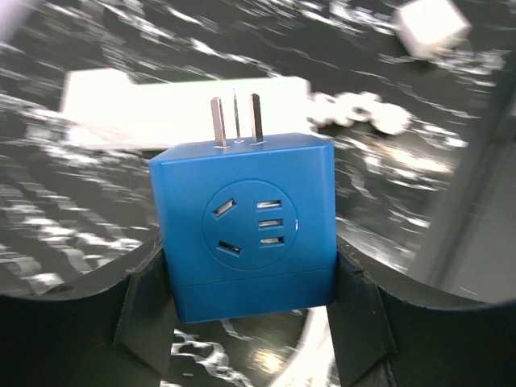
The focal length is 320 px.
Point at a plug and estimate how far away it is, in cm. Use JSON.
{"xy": [246, 205], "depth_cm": 9.8}
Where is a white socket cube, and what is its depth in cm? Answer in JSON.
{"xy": [430, 26], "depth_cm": 36.8}
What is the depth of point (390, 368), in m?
0.07
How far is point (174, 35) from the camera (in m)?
0.47
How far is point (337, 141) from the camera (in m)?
0.38
